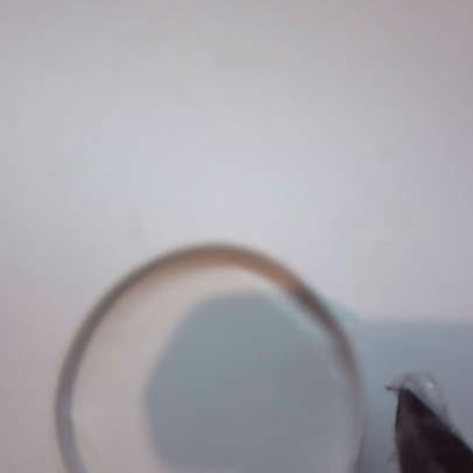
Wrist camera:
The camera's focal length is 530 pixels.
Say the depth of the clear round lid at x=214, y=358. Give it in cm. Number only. 9.9
